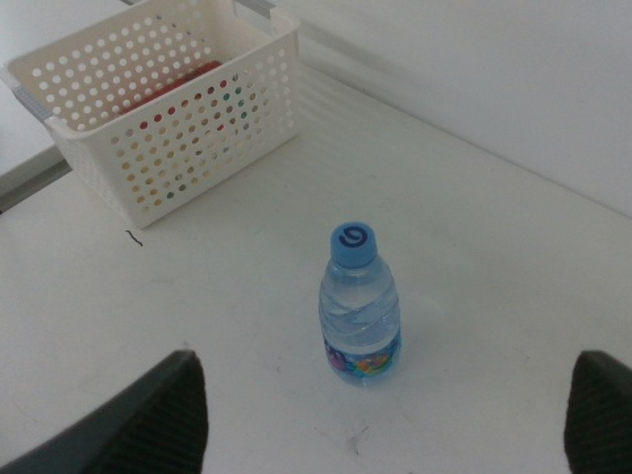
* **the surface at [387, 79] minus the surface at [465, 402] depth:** 25.6 cm
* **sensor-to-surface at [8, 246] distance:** 64.8 cm
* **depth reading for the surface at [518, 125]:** 64.1 cm
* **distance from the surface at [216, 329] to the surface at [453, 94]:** 37.5 cm
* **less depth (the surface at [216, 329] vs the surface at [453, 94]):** The surface at [216, 329]
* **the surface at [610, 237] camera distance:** 59.2 cm
